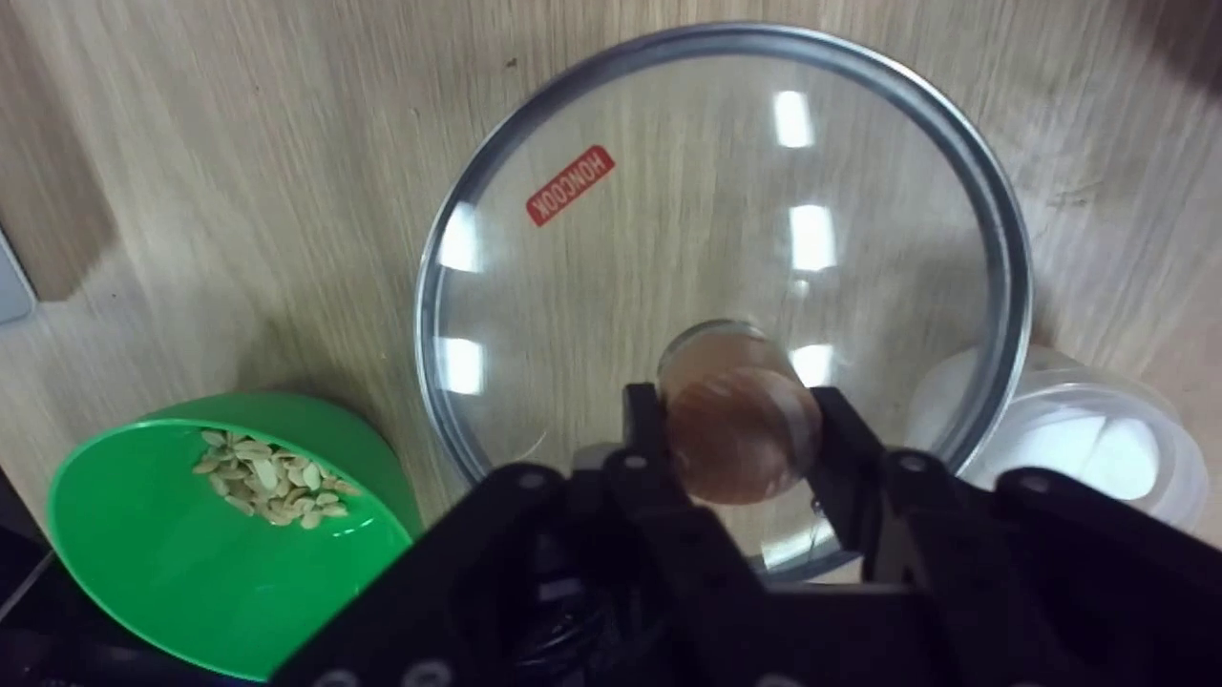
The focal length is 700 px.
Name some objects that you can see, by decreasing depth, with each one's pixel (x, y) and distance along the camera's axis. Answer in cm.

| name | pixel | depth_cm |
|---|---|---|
| green bowl | [212, 586] | 33.1 |
| clear plastic cup | [1114, 434] | 25.6 |

